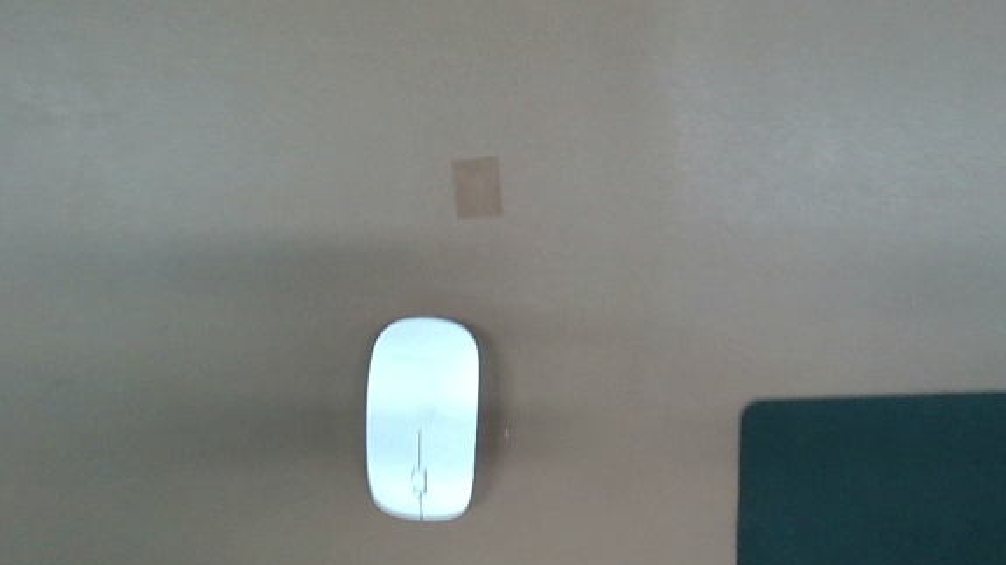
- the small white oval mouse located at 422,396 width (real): 61 millimeters
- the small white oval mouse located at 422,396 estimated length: 115 millimeters
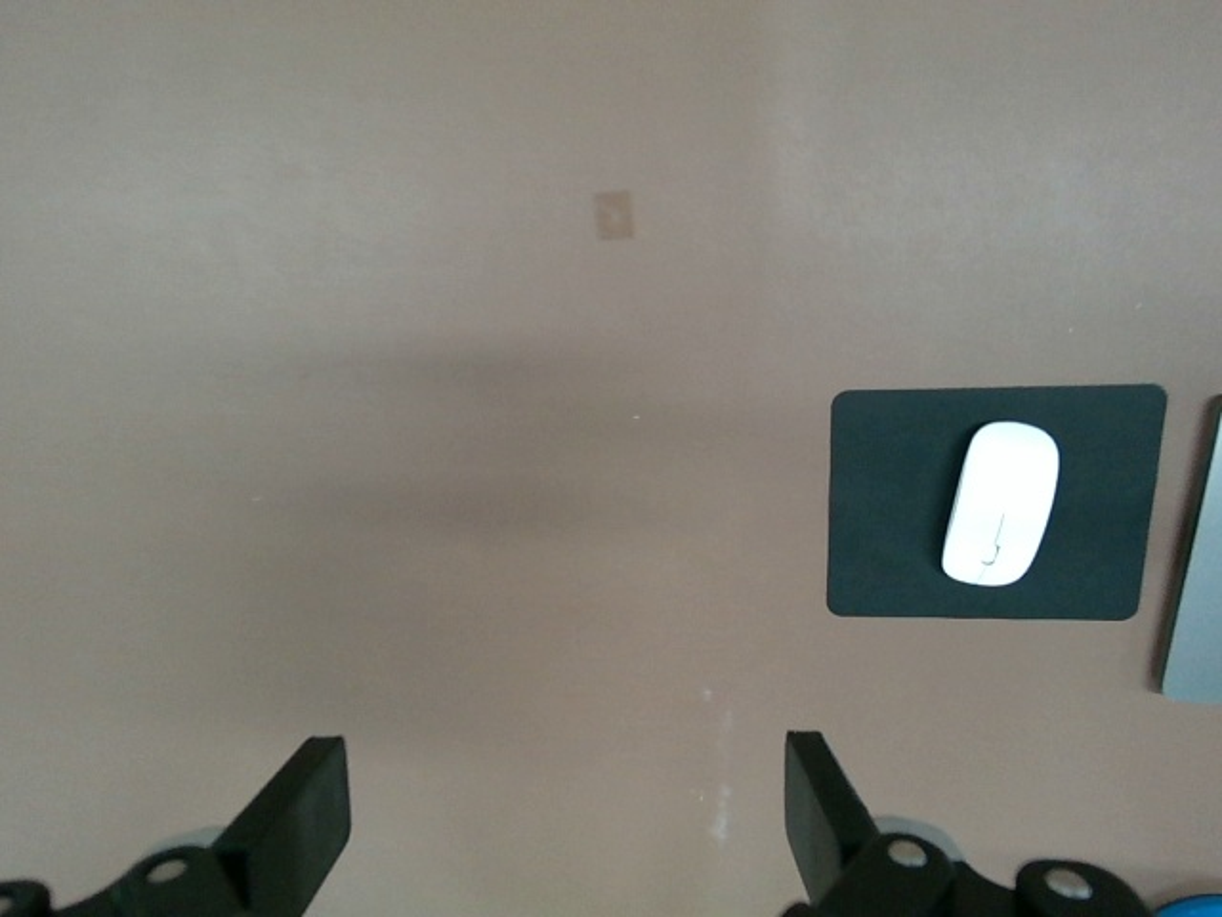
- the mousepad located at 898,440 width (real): 206 millimeters
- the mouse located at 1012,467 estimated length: 113 millimeters
